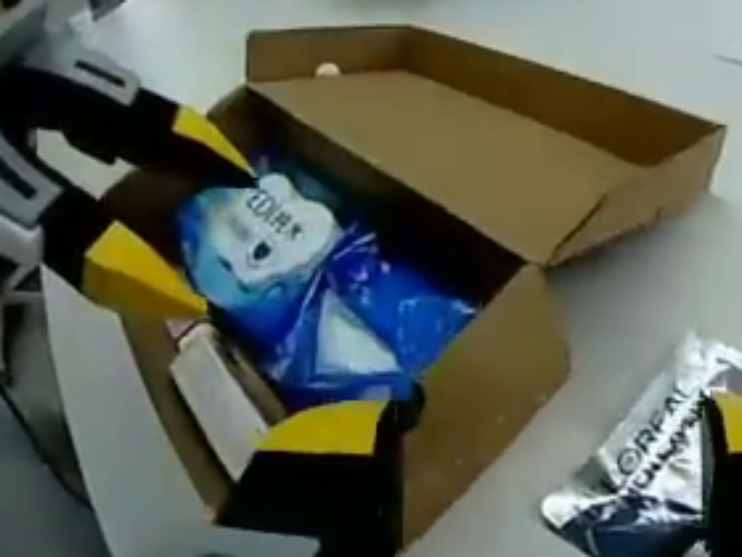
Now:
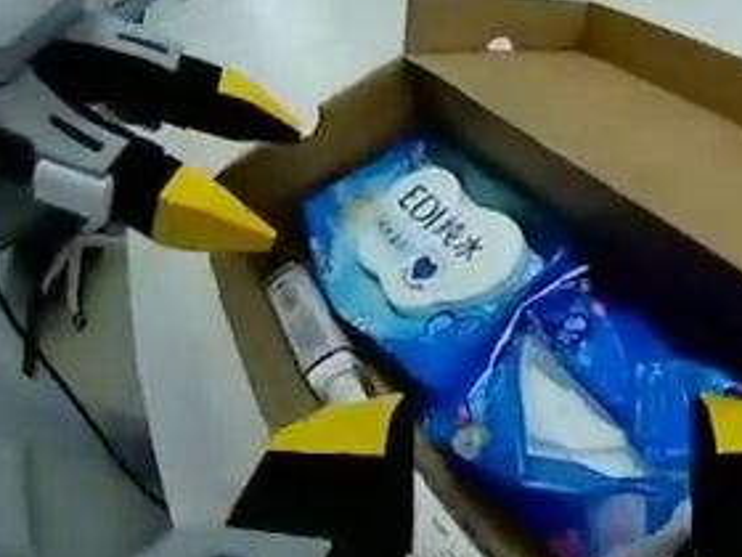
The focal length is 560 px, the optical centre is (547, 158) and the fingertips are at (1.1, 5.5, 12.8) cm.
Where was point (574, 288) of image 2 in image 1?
[365, 251]
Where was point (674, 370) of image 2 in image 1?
[428, 302]
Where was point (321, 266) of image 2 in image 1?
[190, 262]
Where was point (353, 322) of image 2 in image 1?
[213, 300]
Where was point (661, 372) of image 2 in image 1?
[417, 304]
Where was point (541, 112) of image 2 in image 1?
[348, 121]
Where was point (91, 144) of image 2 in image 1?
[24, 190]
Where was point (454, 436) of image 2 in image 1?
[272, 366]
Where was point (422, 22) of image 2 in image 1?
[259, 55]
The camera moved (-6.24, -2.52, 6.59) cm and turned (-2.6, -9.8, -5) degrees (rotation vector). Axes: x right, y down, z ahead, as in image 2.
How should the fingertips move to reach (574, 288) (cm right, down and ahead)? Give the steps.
In image 1: (365, 251)
Lens distortion: too large to triangulate
Depth by eye ≈ 23.1 cm
Right of the camera = (x − centre x) × depth ÷ focal length = (574 − 547) × 23.1 ÷ 560 = 1.1 cm
Down from the camera = (y − centre y) × depth ÷ focal length = (288 − 158) × 23.1 ÷ 560 = 5.4 cm
Offset = (right, down, depth) − fingertips = (1.1, 5.4, 23.1) − (1.1, 5.5, 12.8) = (0.0, -0.1, 10.3) cm
Between the fingers? no
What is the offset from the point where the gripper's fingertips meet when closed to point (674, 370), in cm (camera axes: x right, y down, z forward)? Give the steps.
In image 1: (428, 302)
Lens distortion: too large to triangulate
Depth by eye ≈ 19.0 cm
Right of the camera ≈ 4.6 cm
Down from the camera ≈ 7.7 cm
Offset = (right, down, depth) − fingertips = (4.6, 7.7, 19.0) − (1.1, 5.5, 12.8) = (3.5, 2.2, 6.2) cm
Between the fingers? no
